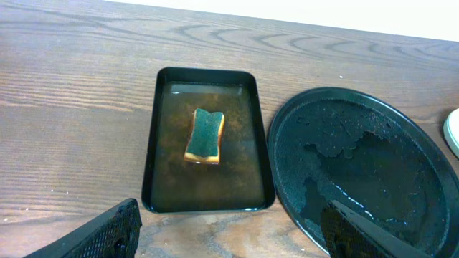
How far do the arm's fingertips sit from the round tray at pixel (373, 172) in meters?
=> ~0.42 m
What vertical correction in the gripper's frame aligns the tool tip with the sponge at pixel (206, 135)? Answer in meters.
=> 0.11 m down
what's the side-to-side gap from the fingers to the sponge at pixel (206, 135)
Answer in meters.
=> 0.04 m to the left
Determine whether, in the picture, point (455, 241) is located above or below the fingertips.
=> below
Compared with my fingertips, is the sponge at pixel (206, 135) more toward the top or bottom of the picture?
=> top
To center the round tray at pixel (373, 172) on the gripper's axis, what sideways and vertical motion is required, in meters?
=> 0.26 m to the right, then 0.18 m down
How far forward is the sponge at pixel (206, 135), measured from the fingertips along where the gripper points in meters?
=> ~0.27 m
